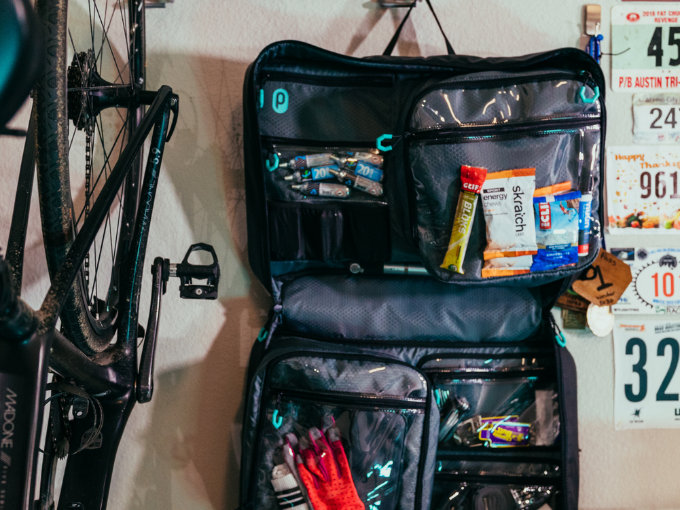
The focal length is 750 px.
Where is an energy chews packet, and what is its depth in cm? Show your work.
Location: (464, 216)
Edges: (452, 270), (475, 166)
Size in the image = sqrt((475 - 452)**2 + (270 - 166)**2) = 107 px
Actual size ~ 15.5 cm
Depth = focal length * actual size / size in the image = 750 * 15.5 / 107 = 108.6 cm
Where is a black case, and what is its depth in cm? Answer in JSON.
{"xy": [413, 306], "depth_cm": 121.1}
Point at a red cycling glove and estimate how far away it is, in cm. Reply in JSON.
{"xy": [332, 490], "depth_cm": 113.0}
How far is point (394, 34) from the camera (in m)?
1.233
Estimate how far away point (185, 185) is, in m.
1.261
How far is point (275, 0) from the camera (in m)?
1.245
